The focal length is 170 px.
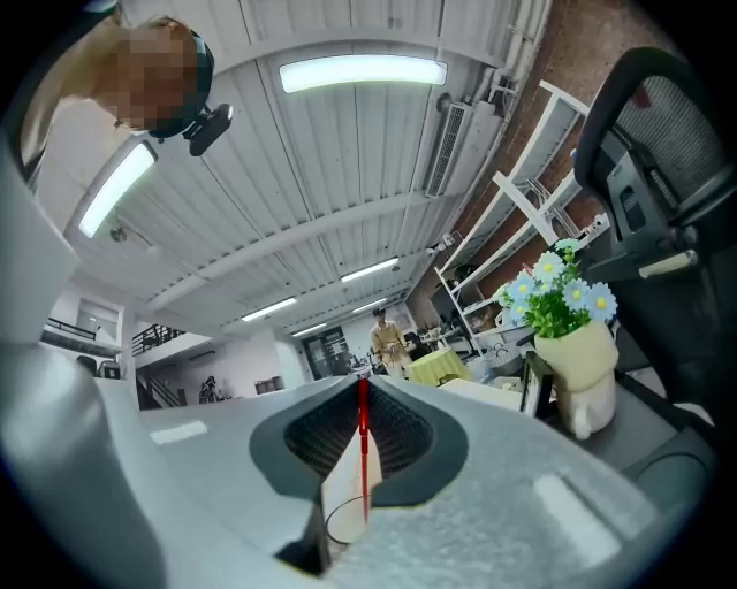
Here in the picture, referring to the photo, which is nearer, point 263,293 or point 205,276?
point 205,276

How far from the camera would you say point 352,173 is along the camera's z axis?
1809 mm

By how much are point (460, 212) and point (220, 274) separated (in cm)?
396.4

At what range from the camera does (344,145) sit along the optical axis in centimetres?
146.5

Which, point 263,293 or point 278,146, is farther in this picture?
point 263,293

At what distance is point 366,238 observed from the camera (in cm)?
308.2

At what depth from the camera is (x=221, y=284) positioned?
98.24 inches

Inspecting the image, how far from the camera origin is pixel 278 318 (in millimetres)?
4436

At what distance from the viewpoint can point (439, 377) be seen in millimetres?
1640

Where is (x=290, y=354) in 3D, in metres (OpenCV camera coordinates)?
(-2.189, 1.836, 4.628)

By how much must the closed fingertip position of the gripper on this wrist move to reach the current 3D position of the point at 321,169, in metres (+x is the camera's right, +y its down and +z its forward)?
(-0.477, -1.376, 1.524)

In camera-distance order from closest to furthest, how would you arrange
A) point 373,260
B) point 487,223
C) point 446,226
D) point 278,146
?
point 278,146 < point 487,223 < point 446,226 < point 373,260

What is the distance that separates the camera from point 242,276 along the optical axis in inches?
101.60

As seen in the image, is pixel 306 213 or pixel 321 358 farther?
pixel 321 358

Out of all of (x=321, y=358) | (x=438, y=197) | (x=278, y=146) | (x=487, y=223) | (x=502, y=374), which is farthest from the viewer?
(x=321, y=358)

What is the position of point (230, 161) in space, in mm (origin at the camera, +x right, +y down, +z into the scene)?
(-1247, -1197, 1128)

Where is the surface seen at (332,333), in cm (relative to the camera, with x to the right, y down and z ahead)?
(-104.4, 126.6, 514.3)

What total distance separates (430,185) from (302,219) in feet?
5.918

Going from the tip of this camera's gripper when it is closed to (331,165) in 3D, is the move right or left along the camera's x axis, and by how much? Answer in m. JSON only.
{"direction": "left", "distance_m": 0.376}

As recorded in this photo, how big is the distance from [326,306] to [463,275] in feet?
12.123

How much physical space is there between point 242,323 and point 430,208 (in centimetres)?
491.8

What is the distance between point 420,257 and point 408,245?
0.776 metres

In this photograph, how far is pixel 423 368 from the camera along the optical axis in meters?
1.745

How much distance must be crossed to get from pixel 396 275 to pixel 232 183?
433.3cm

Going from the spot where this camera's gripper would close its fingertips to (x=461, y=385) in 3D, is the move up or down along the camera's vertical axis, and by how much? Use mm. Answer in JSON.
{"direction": "down", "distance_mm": 313}

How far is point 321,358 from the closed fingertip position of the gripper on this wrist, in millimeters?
5250

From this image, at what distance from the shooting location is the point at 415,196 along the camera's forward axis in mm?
2341
